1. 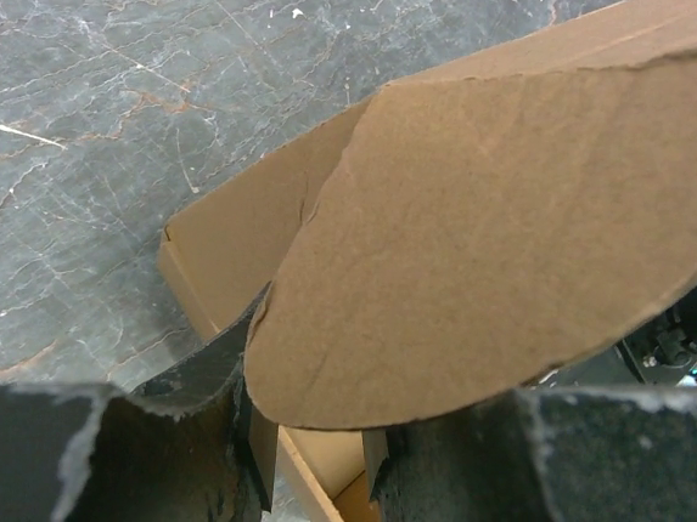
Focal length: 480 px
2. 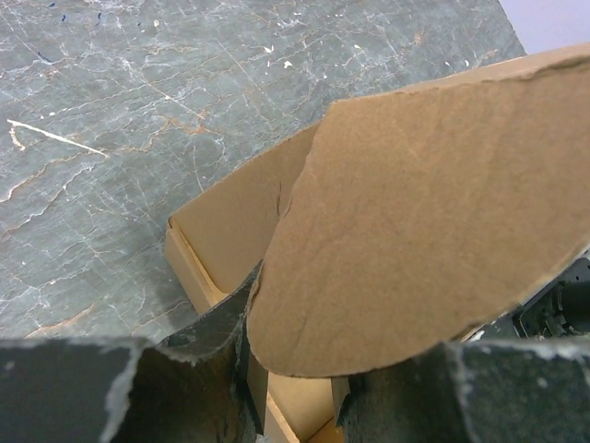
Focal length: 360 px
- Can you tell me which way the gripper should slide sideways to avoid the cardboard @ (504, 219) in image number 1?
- Left
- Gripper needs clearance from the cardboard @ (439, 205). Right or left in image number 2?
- Left
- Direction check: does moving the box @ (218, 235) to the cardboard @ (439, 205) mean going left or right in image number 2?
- Right
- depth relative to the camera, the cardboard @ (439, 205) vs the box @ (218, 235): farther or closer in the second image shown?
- Closer
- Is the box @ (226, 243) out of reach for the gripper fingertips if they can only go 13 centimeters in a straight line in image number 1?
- No
